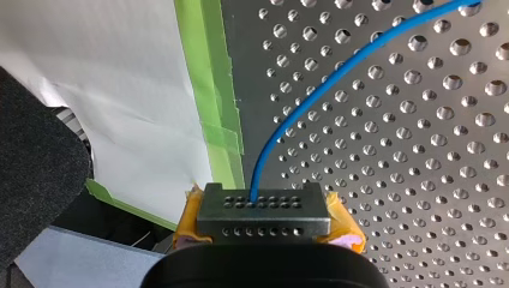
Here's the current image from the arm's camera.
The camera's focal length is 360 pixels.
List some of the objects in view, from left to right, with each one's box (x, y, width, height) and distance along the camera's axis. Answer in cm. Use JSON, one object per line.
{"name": "white paper sheet", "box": [0, 0, 211, 222], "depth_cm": 34.9}
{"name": "black fabric chair", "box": [0, 67, 89, 204], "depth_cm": 49.7}
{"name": "green masking tape", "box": [86, 0, 159, 230], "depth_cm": 25.3}
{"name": "perforated metal plate", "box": [223, 0, 286, 288], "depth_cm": 22.8}

